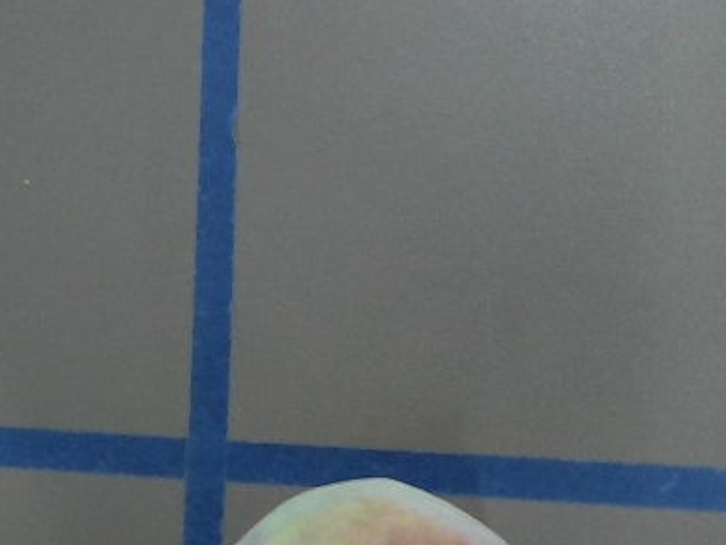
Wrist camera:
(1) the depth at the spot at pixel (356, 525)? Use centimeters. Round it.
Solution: 16 cm
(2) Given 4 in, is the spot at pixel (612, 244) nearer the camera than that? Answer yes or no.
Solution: No
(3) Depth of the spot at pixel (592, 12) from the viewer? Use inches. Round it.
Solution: 9 in
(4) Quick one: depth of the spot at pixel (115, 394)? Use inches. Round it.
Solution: 9 in
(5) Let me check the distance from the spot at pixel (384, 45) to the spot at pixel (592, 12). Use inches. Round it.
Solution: 2 in
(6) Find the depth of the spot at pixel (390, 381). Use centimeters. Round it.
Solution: 22 cm
